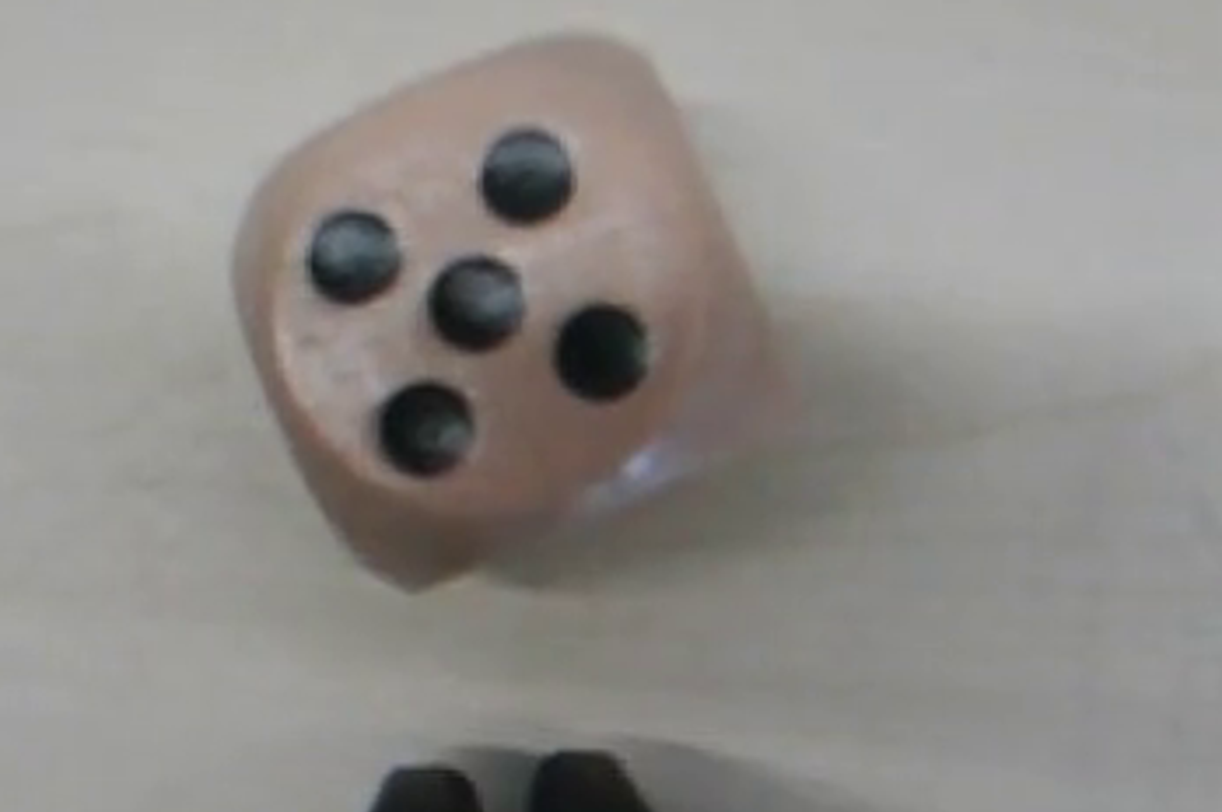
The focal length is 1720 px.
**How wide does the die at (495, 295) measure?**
approx. 2.9 centimeters

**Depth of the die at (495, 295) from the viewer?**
approx. 10.3 centimeters

